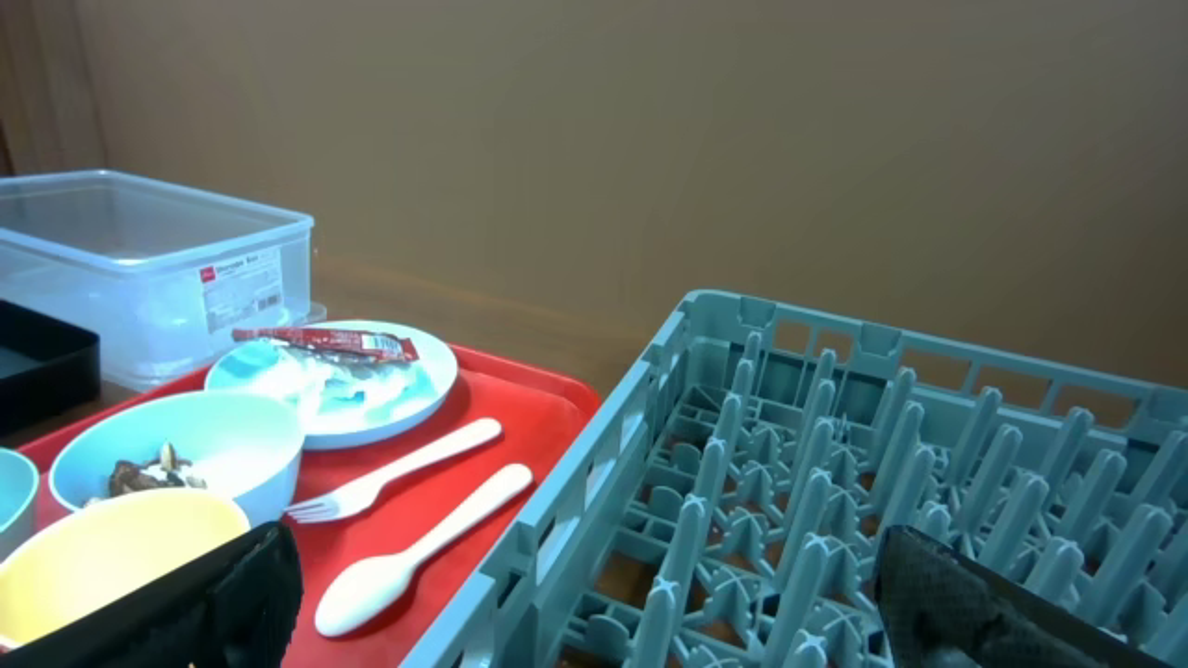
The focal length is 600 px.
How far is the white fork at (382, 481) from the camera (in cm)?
39.6
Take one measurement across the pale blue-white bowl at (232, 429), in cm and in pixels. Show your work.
True size ≈ 11.9 cm
Edge pixels: (69, 445), (299, 463)
Size in the image = √((299 − 69)² + (463 − 445)²) = 231 px
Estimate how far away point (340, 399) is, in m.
0.44
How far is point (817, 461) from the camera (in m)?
0.40
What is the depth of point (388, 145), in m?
0.70
